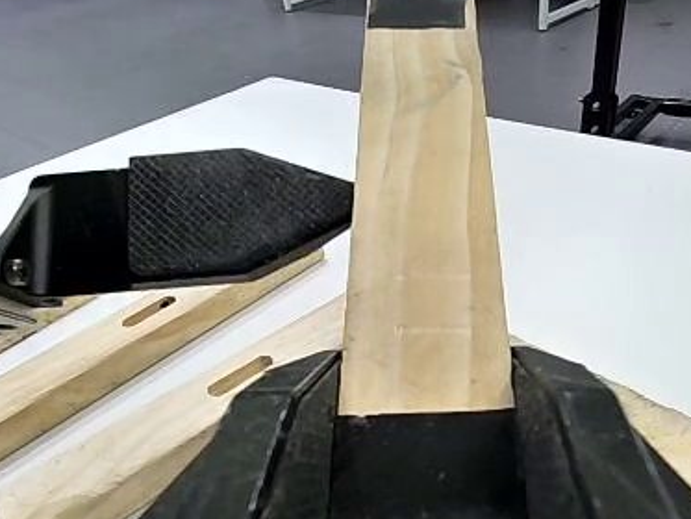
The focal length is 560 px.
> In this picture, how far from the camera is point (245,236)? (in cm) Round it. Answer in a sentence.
The camera is separated from point (245,236) by 13 centimeters.
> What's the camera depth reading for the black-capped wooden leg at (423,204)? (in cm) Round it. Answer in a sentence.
Relative to the camera, the black-capped wooden leg at (423,204) sits at a depth of 12 centimeters.
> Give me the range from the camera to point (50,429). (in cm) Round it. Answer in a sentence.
From the lens, point (50,429) is about 29 centimeters away.
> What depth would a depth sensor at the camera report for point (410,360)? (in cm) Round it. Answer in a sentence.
The depth of point (410,360) is 10 centimeters.
